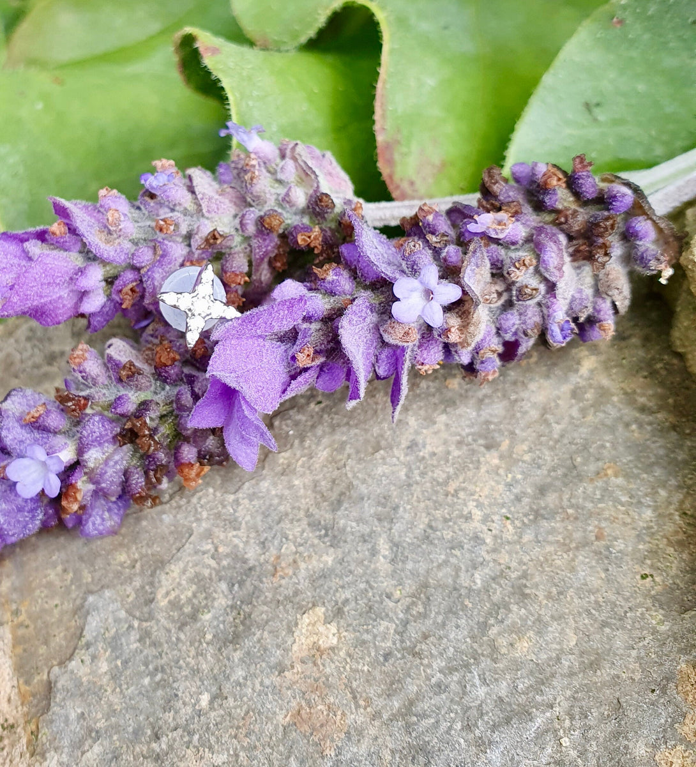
Q1. Grasp planning: width of the flower cluster at <451, 290>, in centimeters? Round it.
A1. 2 centimeters

Q2. Whats the length of the purple petal at <360, 339>
(Unit: centimeters) Round it.
A2. 1 centimeter

Q3. What's the real length of the flower cluster at <451, 290>, longest dimension, in centimeters? Round it.
A3. 5 centimeters

Q4. What is the depth value of the purple flower at <233, 423>, in centimeters? Round it.
A4. 11 centimeters

